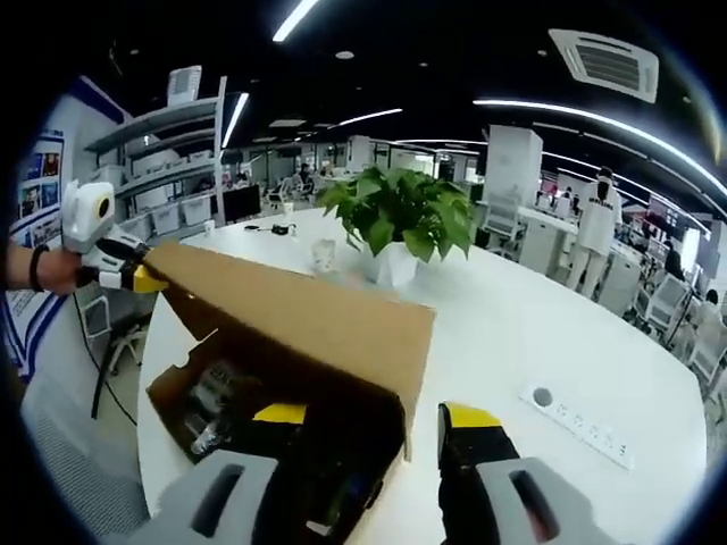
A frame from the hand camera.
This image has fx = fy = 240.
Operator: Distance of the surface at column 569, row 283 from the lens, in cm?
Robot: 200.5 cm.
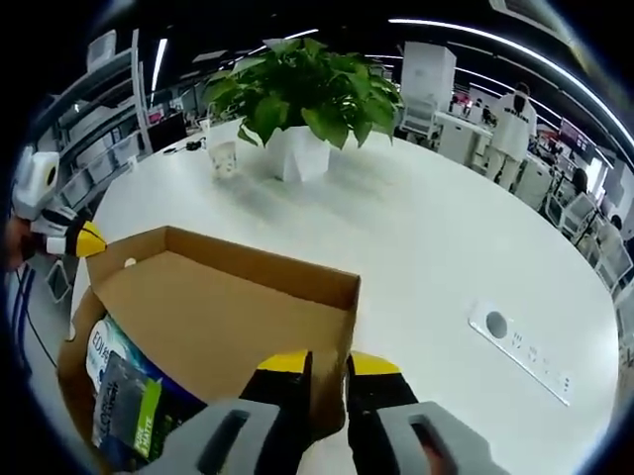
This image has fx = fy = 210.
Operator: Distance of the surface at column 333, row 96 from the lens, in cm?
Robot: 28.4 cm.
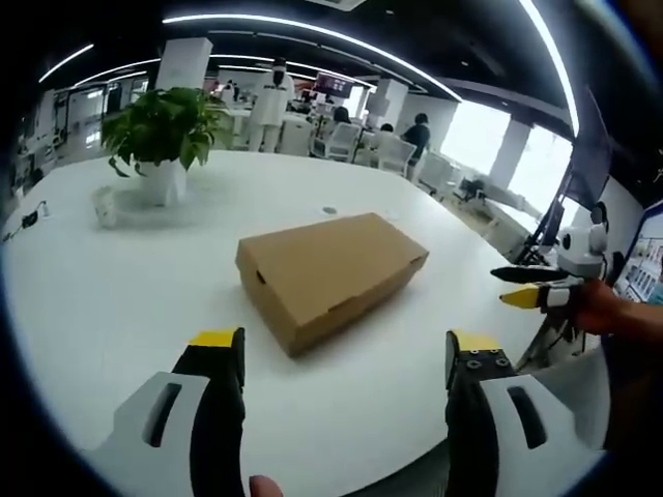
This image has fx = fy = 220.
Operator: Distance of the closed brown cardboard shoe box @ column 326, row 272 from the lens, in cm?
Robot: 27.8 cm.
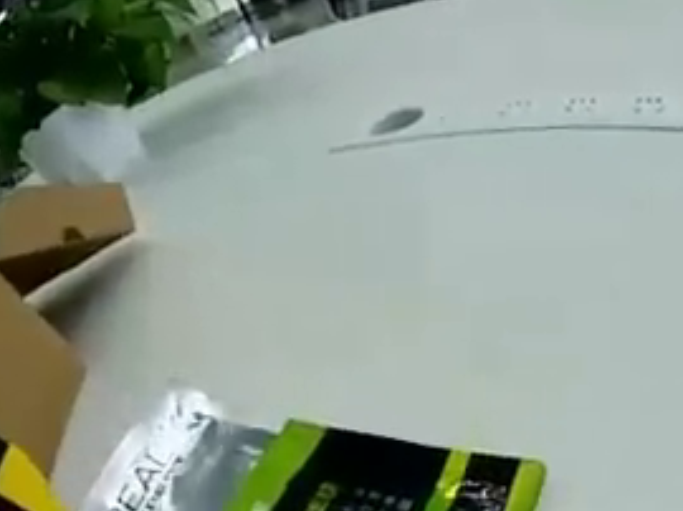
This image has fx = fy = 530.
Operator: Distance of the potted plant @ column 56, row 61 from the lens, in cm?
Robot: 53.4 cm.
